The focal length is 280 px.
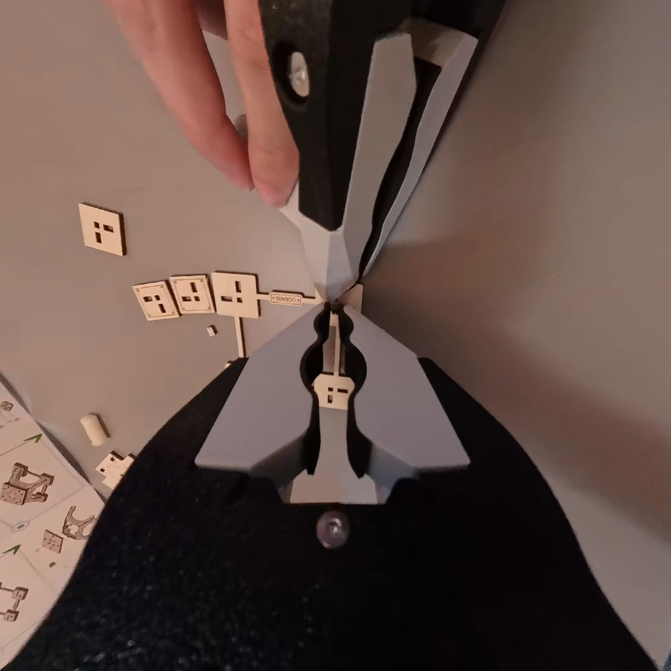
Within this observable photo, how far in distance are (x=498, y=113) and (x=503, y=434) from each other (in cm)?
12.3

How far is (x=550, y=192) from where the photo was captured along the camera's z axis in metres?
0.121

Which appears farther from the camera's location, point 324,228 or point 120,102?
point 120,102

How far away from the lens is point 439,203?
0.423 feet

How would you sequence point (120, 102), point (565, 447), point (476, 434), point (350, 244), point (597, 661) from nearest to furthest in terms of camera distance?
point (597, 661)
point (476, 434)
point (350, 244)
point (120, 102)
point (565, 447)

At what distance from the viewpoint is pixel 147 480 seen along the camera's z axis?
61 millimetres

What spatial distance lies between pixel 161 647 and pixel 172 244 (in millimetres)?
163

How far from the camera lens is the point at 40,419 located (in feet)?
0.777

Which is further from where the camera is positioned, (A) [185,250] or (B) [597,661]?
(A) [185,250]

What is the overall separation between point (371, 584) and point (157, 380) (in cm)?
20.4

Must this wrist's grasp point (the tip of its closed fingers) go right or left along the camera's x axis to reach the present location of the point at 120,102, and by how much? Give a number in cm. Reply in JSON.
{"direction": "left", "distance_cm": 9.9}

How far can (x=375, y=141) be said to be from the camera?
0.228ft

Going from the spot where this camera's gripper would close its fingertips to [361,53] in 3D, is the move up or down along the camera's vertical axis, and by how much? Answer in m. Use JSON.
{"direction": "up", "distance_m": 0.034}

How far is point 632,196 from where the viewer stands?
11.7 centimetres

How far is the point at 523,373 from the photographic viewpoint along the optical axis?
15.8 cm

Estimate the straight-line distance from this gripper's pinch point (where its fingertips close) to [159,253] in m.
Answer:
0.104

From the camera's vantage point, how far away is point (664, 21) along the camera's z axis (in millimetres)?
96

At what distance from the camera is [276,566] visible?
0.045m

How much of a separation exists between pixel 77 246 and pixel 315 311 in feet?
0.501

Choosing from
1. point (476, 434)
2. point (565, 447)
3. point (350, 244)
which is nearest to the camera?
point (476, 434)

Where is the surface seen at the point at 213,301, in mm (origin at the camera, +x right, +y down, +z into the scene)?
(-72, -20, 165)

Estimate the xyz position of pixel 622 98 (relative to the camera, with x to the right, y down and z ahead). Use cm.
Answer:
(10.8, -8.9, 10.5)

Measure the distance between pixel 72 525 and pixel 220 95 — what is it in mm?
367

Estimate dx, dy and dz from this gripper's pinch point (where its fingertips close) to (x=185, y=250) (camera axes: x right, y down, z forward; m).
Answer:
(-0.083, -0.032, 0.003)

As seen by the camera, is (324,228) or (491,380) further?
(491,380)

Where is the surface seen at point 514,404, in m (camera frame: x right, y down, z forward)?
(0.106, 0.041, 0.167)

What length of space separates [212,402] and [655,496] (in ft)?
0.897
